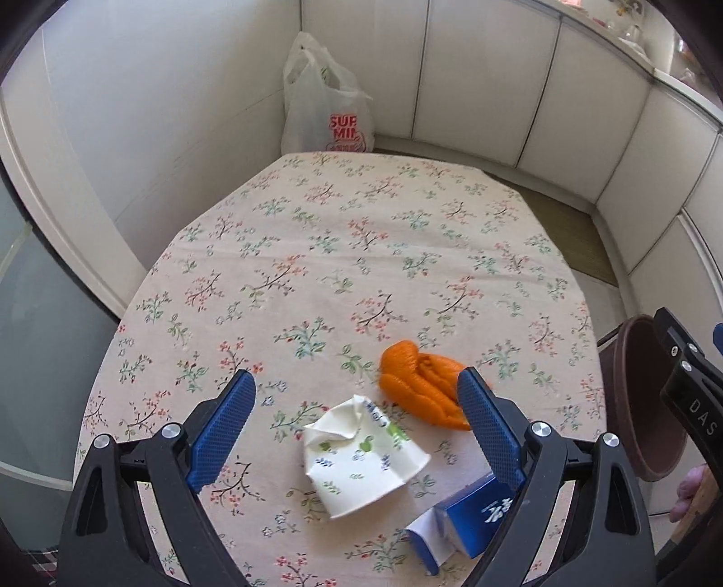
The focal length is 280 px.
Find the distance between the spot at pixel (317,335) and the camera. approximately 268 mm
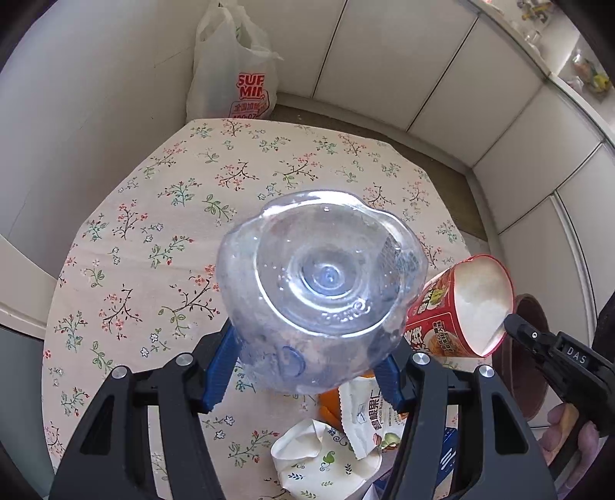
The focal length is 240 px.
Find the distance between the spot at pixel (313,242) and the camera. approximately 91 mm
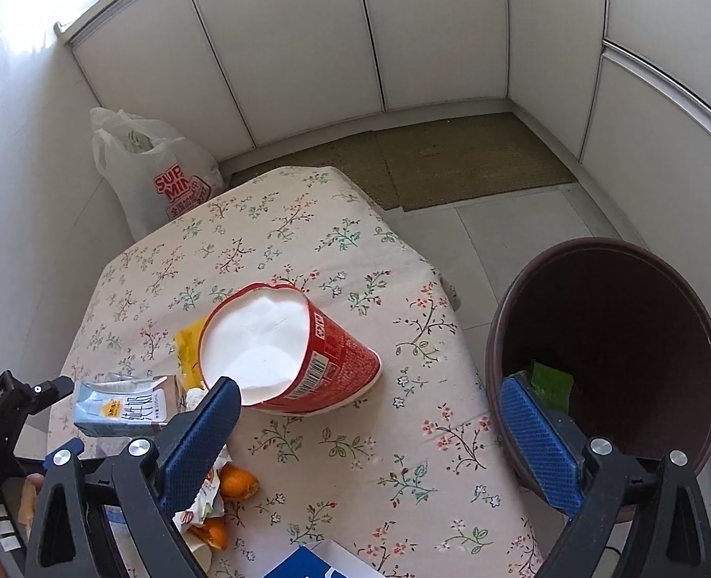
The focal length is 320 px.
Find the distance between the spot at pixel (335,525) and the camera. approximately 195 mm
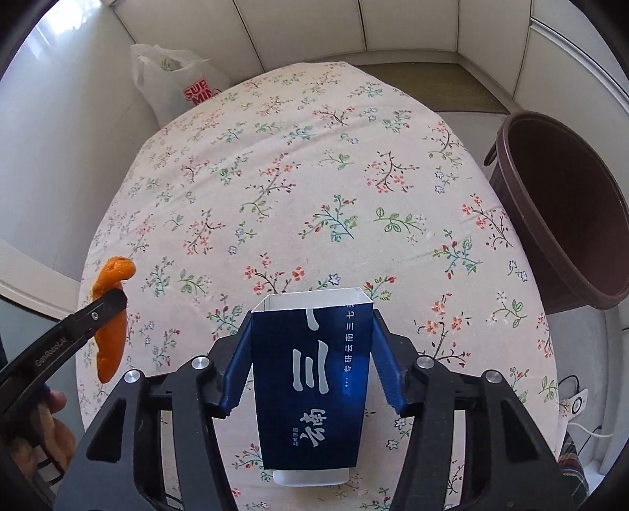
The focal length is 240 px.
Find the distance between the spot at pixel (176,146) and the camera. approximately 331 mm
